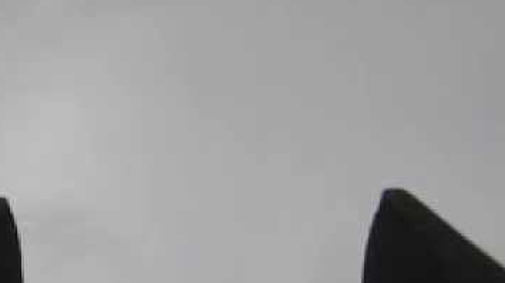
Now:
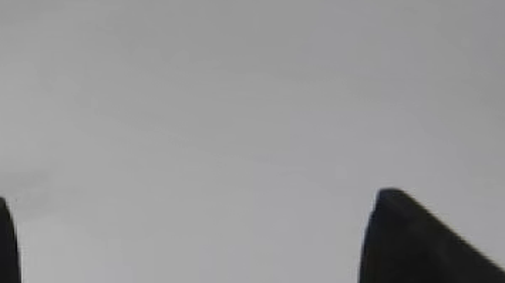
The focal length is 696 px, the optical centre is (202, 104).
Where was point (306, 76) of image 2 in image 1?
[332, 117]
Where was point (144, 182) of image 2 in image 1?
[174, 233]
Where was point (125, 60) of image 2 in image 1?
[159, 99]
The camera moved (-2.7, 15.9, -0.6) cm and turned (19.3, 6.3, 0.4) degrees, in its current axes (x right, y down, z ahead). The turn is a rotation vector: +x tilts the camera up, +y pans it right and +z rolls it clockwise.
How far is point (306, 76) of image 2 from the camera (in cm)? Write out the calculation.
Same point in image 1: (332, 117)
Lens distortion: small
Corrected for the turn = (332, 117) rotated by (-19.3, -6.3, -0.4) degrees = (260, 360)
Shift in y = 360 - 76 = 284 px
Pixels from centre = 360 - 104 = 256 px
Depth = (focal length × move down - pixels from centre × move ahead) / shift = (696 × 15.9 - 256 × (-0.6)) / 284 = (11066.4 - (-153.6)) / 284 = 11220 / 284 = 39.5 cm
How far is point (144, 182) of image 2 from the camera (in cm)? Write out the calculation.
Same point in image 1: (174, 233)
Lens distortion: small
Corrected for the turn = (174, 233) rotated by (-19.3, -6.3, -0.4) degrees = (89, 507)
Shift in y = 507 - 182 = 325 px
Pixels from centre = 507 - 104 = 403 px
Depth = (focal length × move down - pixels from centre × move ahead) / shift = (696 × 15.9 - 403 × (-0.6)) / 325 = (11066.4 - (-241.8)) / 325 = 11308.2 / 325 = 34.8 cm
